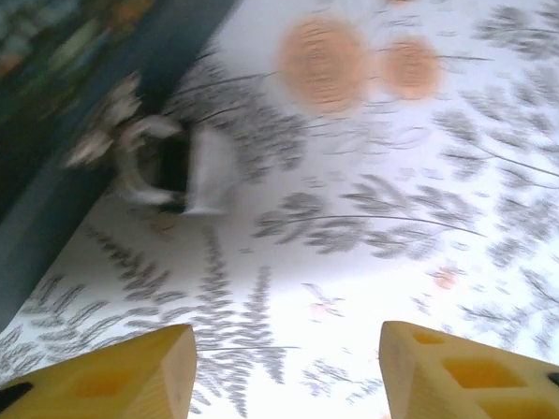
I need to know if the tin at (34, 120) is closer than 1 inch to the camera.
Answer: no
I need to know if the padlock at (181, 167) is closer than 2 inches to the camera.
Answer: no
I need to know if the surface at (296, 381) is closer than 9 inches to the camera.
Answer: yes
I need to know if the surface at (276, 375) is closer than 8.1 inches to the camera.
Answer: yes
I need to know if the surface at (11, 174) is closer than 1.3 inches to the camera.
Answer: no
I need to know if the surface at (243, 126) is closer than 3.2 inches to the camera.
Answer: no
